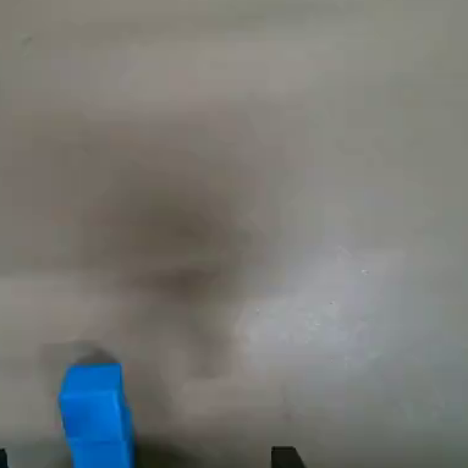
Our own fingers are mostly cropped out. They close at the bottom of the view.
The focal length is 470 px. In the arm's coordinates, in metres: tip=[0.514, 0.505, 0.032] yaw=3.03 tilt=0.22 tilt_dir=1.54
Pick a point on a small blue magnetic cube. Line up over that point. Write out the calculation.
Small blue magnetic cube: pixel (93, 407)
Where the gripper would land: (146, 412)
Error right in the image ≈ -0.015 m
Error up in the image ≈ 0.018 m
Image right, in the arm's axes = (cos(yaw), sin(yaw)) = (cos(3.03), sin(3.03)) = (-0.994, 0.111)
Image up, in the arm's axes = (-sin(yaw), cos(yaw)) = (-0.111, -0.994)
Move = error right × image right + error up × image up = -0.015 × (-0.994, 0.111) + 0.018 × (-0.111, -0.994) = (0.013, -0.020) m
Goal = tip + move = (0.514, 0.505) + (0.013, -0.020) = (0.527, 0.485) m
Distance to move = √(0.013² + (-0.020)²) = 0.024 m
Lined up before the move (within 0.02 m)? 0.024 ≥ 0.02, so no
